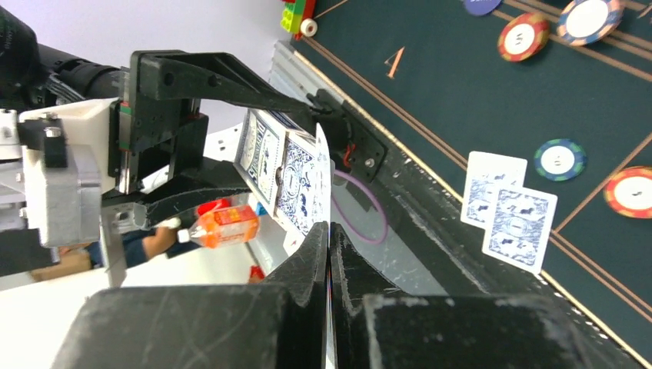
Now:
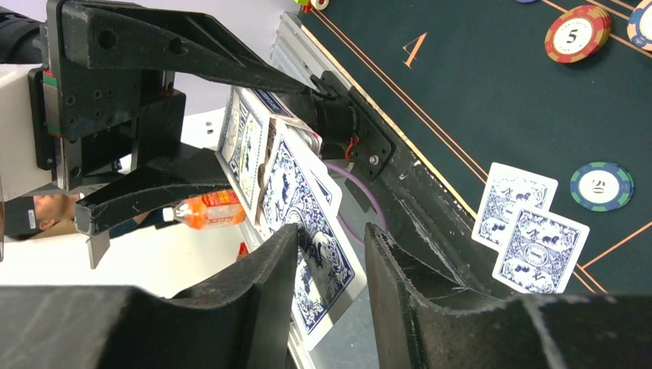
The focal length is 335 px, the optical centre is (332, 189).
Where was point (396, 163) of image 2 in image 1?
[389, 163]
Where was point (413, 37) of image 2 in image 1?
[392, 52]
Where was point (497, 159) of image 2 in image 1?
[475, 148]
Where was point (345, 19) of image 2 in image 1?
[333, 42]
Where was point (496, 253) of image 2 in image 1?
[483, 231]
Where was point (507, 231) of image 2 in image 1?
[491, 210]
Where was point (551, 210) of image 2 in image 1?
[524, 185]
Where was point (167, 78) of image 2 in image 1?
[195, 104]
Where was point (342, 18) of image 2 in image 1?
[330, 42]
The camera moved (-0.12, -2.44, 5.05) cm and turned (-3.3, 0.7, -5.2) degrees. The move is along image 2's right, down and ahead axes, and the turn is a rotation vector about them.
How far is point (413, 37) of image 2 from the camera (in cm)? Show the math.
In image 1: (392, 52)
Lens distortion: small
With the camera's turn undone = (392, 52) rotated by (3.3, -0.7, 5.2) degrees = (403, 35)
Disparity in x = 403 - 413 = -10 px
Pixels from centre = 403 - 332 = 71 px
Depth = (focal length * move right - pixels from centre * move ahead) / disparity = (335 * (-0.12) - 71 * 5.05) / (-10) = (-40.2 - 358.55) / (-10) = -398.75 / (-10) = 39.9 cm
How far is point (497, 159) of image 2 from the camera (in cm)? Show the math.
In image 1: (475, 148)
Lens distortion: small
With the camera's turn undone = (475, 148) rotated by (3.3, -0.7, 5.2) degrees = (475, 142)
Disparity in x = 475 - 497 = -22 px
Pixels from centre = 475 - 332 = 143 px
Depth = (focal length * move right - pixels from centre * move ahead) / disparity = (335 * (-0.12) - 143 * 5.05) / (-22) = (-40.2 - 722.15) / (-22) = -762.35 / (-22) = 34.7 cm
